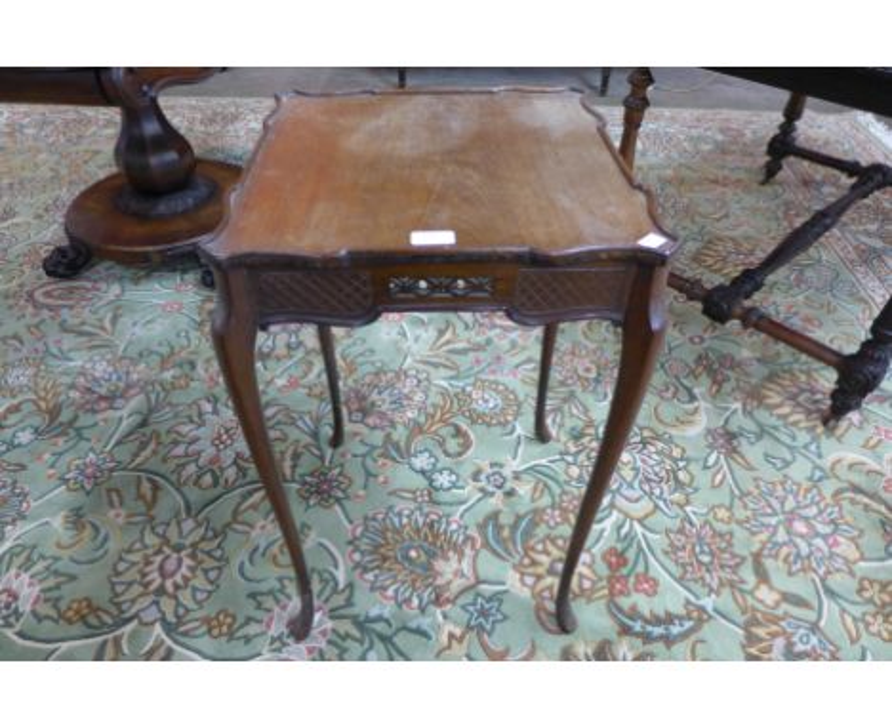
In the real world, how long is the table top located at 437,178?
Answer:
Roughly 16.5in at its longest.
